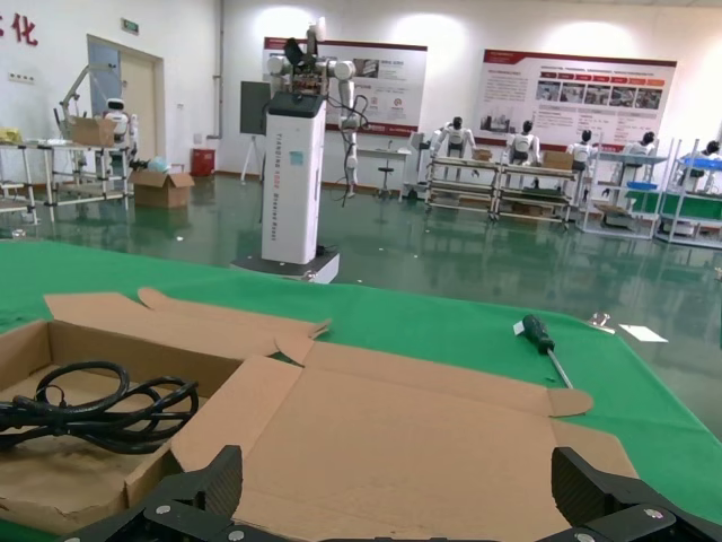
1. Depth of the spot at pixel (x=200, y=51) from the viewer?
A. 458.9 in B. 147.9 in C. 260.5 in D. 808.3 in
C
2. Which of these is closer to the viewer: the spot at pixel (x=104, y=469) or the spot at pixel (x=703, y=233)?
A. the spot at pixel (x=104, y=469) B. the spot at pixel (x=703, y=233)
A
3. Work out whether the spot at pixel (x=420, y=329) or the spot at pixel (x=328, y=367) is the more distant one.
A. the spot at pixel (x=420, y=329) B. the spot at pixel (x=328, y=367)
A
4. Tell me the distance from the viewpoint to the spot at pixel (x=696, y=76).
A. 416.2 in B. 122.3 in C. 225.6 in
C
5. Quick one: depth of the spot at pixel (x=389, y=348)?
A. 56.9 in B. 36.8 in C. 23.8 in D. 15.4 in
C
